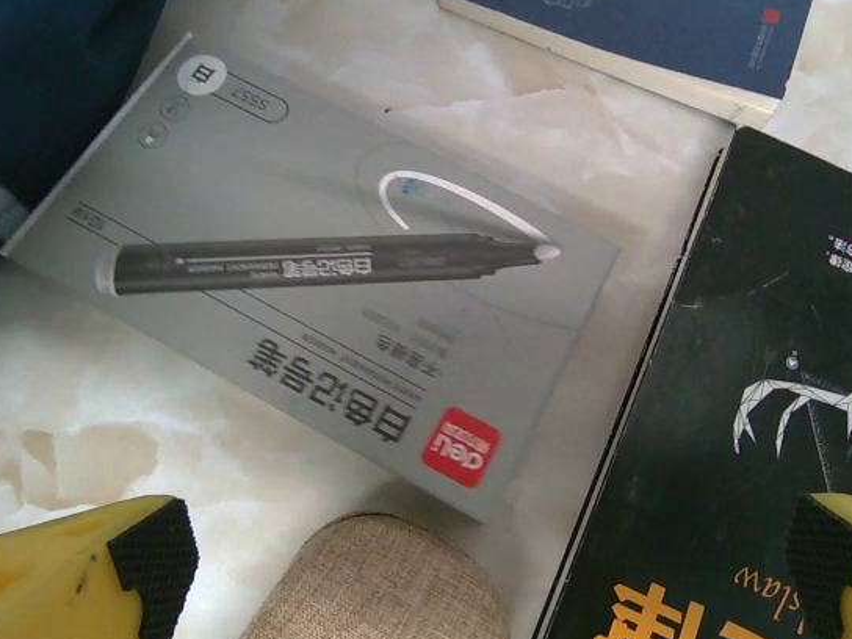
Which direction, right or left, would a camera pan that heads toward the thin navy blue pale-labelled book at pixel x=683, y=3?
Right.
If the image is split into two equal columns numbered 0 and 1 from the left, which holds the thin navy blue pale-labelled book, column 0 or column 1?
Column 1.
